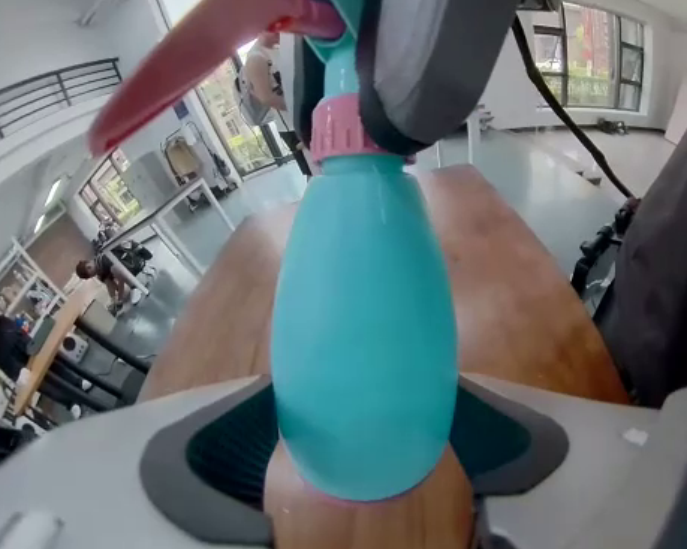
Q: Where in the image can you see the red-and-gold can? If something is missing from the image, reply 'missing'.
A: missing
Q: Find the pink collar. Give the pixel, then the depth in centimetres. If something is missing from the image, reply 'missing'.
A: [336, 130], 6.9 centimetres
